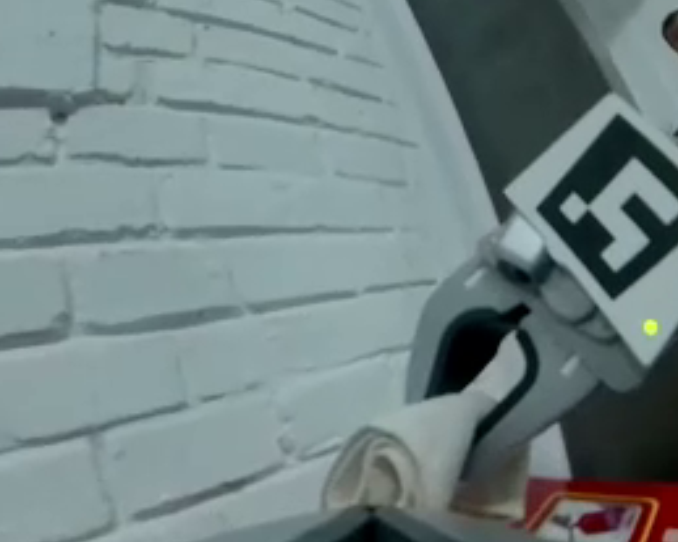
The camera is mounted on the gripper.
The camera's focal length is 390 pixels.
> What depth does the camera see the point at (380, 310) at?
38.6 centimeters
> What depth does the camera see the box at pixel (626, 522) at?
18.7 centimeters
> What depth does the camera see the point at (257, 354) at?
29.6 centimeters
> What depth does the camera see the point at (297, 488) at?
27.4 centimeters
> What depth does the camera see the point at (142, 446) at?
22.6 centimeters
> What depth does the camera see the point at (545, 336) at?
17.3 centimeters
